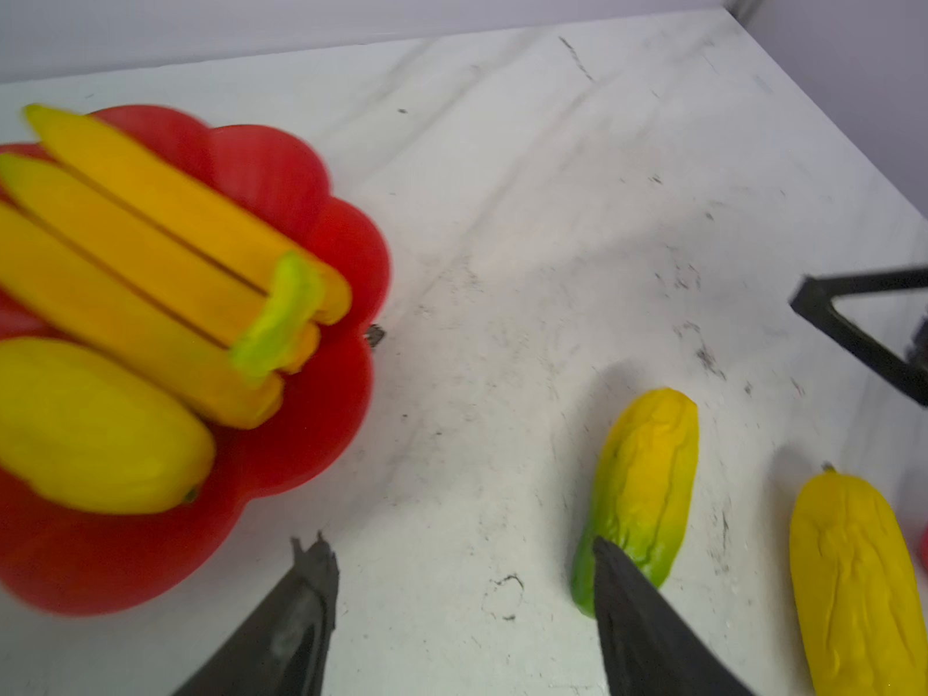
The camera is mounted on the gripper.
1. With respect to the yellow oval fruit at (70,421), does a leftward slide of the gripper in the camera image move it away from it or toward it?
Toward it
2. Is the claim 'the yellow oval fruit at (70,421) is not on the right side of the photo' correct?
Yes
